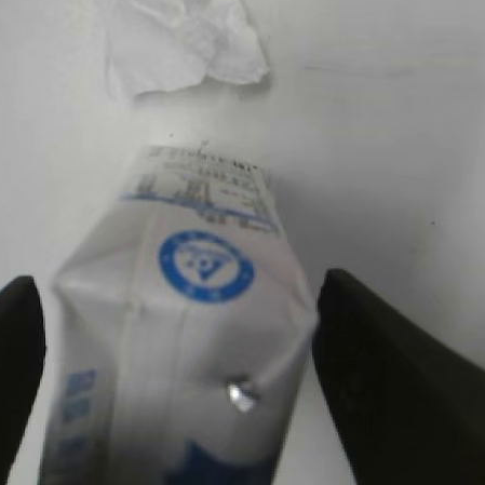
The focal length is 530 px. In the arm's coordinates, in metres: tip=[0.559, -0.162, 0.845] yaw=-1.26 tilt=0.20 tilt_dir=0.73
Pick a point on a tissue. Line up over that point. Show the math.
Tissue: at (179, 30)
Spot straight below the gripper: (180, 316)
Error right in the picture ≈ -0.001 m
Error up in the picture ≈ 0.064 m
Picture right, in the arm's axes = (cos(yaw), sin(yaw)) = (cos(-1.26), sin(-1.26)) = (0.306, -0.952)
Picture up, in the arm's axes = (-sin(yaw), cos(yaw)) = (0.952, 0.306)
Move = error right × picture right + error up × picture up = -0.001 × (0.306, -0.952) + 0.064 × (0.952, 0.306) = (0.061, 0.021) m
Target = tip + move = (0.559, -0.162) + (0.061, 0.021) = (0.620, -0.141) m
Distance to move = √(0.061² + 0.021²) = 0.065 m
Lined up to begin with (within 0.02 m)? 0.065 ≥ 0.02, so no
